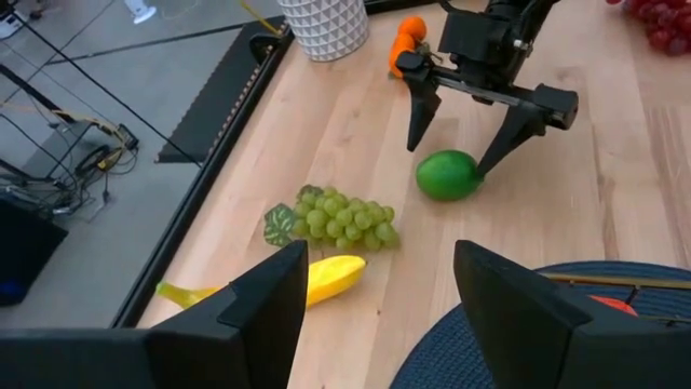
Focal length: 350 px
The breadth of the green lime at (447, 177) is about 6.3 cm.
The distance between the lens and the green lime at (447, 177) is 35.9 cm.
